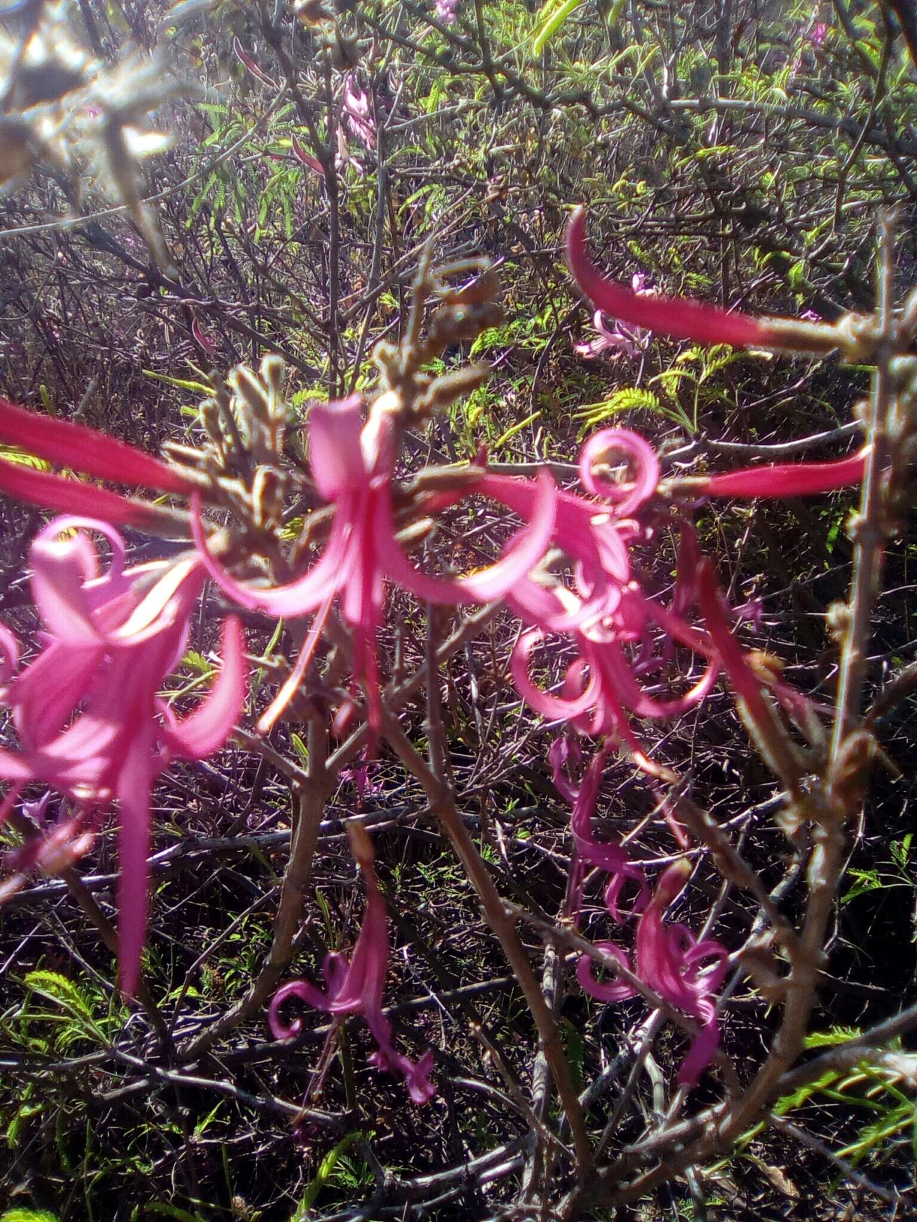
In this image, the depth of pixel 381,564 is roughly 11 cm.
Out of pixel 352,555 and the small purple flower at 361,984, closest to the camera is pixel 352,555.
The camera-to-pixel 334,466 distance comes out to 10 cm.
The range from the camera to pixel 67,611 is 11 cm.
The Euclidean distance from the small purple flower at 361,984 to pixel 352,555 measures 9 cm.
